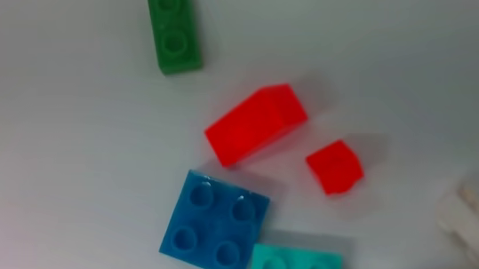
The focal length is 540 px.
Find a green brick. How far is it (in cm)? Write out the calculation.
Position in the image: (171, 7)
Edge pixels: (153, 32), (195, 25)
Size in the image = sqrt((195 - 153)**2 + (32 - 25)**2) = 43 px
Actual size ~ 1.6 cm
Distance = focal length * actual size / size in the image = 540 * 1.6 / 43 = 20.1 cm
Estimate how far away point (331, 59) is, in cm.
21.1
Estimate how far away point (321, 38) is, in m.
0.21
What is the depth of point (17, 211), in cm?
20.3
